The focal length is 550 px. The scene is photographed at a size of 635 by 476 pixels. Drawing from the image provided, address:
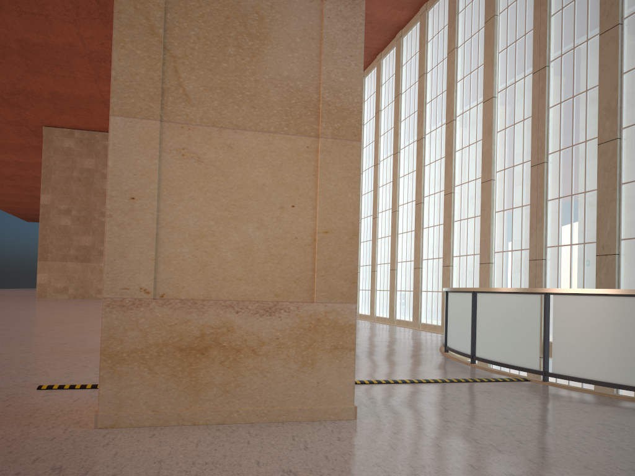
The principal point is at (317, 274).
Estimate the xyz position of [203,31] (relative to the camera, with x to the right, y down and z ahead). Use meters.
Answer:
(-1.36, -2.89, 6.54)

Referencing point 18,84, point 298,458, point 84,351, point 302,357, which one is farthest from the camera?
point 18,84

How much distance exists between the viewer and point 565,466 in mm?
5226

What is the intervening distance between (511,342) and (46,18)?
111 ft

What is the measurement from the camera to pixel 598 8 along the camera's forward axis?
58.0 ft

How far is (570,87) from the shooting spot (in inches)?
740

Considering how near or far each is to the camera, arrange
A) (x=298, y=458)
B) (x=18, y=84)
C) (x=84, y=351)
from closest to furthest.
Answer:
(x=298, y=458)
(x=84, y=351)
(x=18, y=84)

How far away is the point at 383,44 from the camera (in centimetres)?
3484

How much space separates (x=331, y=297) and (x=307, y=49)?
123 inches

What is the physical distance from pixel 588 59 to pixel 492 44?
611 cm

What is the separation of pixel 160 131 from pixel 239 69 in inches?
48.6

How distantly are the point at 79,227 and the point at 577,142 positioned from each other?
1980 inches

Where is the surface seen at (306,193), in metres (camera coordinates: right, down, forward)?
(-0.14, -1.01, 6.83)

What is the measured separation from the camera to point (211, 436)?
5.93m

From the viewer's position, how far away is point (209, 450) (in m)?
5.39

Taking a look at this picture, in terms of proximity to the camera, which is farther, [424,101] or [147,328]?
[424,101]

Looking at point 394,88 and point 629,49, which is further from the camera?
point 394,88

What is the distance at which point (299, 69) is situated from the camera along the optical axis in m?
6.84

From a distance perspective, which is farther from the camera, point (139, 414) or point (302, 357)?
point (302, 357)

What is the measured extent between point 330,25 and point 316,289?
3.34 meters

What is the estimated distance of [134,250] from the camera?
246 inches

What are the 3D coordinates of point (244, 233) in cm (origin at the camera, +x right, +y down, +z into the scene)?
(-89, -48, 662)

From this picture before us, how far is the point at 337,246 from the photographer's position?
689 centimetres
